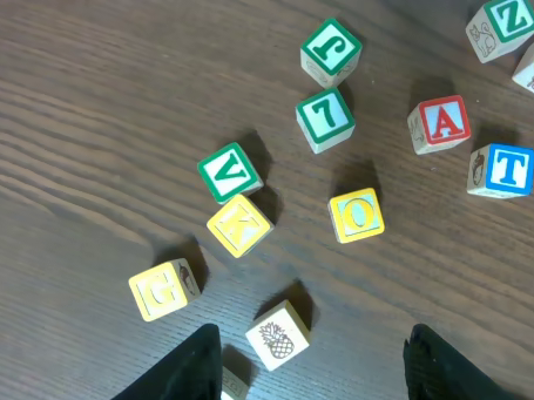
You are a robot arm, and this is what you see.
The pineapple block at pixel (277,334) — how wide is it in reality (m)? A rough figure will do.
0.03 meters.
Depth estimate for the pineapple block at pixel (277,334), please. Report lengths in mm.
238 millimeters.
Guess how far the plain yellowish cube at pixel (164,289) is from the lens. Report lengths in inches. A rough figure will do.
9 inches.
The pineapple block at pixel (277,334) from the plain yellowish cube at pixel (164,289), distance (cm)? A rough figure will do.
8 centimeters.
